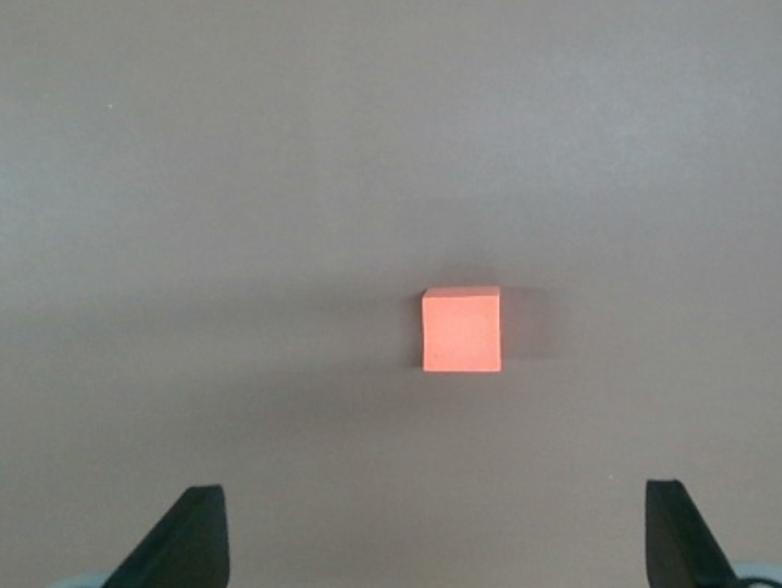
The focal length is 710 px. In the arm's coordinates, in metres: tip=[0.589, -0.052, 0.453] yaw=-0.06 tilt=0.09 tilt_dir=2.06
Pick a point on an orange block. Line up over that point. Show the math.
Orange block: pixel (463, 329)
Where the gripper would land: (489, 287)
Error right in the picture ≈ -0.019 m
Error up in the picture ≈ -0.031 m
Picture right, in the arm's axes = (cos(yaw), sin(yaw)) = (cos(-0.06), sin(-0.06)) = (0.998, -0.060)
Picture up, in the arm's axes = (-sin(yaw), cos(yaw)) = (0.060, 0.998)
Move = error right × picture right + error up × picture up = -0.019 × (0.998, -0.060) + (-0.031) × (0.060, 0.998) = (-0.021, -0.030) m
New position = tip + move = (0.589, -0.052) + (-0.021, -0.030) = (0.568, -0.082) m
Length of the move = √((-0.021)² + (-0.030)²) = 0.037 m
Lined up to begin with (within 0.02 m)? 0.037 ≥ 0.02, so no
